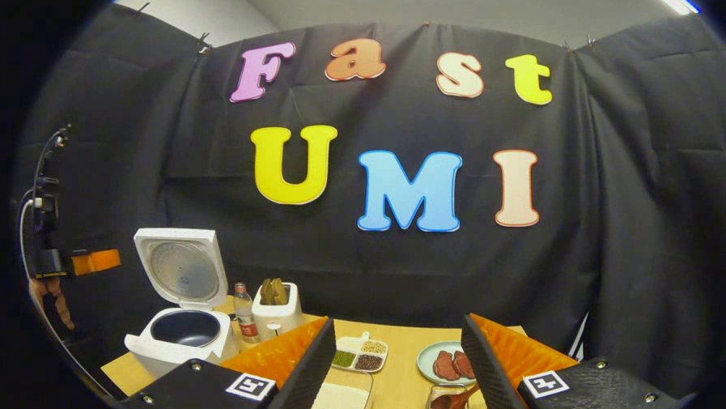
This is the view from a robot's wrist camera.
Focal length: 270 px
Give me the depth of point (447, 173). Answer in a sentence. The camera is 829 mm from point (447, 173).
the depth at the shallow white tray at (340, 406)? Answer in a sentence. It's roughly 379 mm from the lens.
